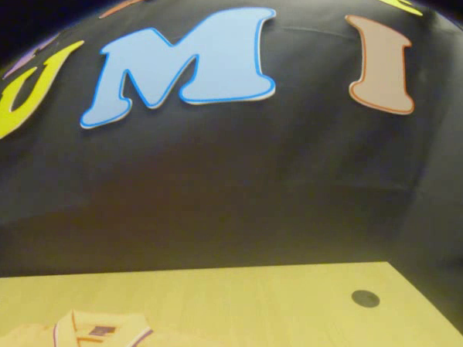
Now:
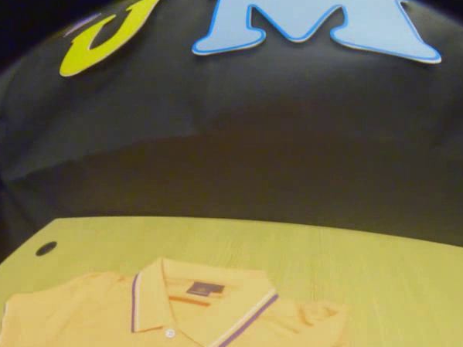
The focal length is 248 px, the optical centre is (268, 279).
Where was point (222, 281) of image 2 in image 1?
[114, 324]
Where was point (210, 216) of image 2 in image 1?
[110, 270]
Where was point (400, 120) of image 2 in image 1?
[243, 164]
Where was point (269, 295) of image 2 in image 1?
[144, 331]
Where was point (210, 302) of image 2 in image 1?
[103, 339]
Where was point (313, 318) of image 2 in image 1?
[173, 344]
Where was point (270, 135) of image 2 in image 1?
[140, 199]
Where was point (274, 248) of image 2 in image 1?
[153, 293]
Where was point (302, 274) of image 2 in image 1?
[171, 311]
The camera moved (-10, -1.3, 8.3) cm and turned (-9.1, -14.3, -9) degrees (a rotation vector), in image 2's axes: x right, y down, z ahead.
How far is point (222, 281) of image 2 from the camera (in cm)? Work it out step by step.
Match in image 1: (114, 324)
Lens distortion: too large to triangulate
Estimated depth ~ 29.0 cm
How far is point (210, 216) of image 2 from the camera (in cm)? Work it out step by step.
Match in image 1: (110, 270)
Lens distortion: too large to triangulate
Estimated depth ~ 41.5 cm
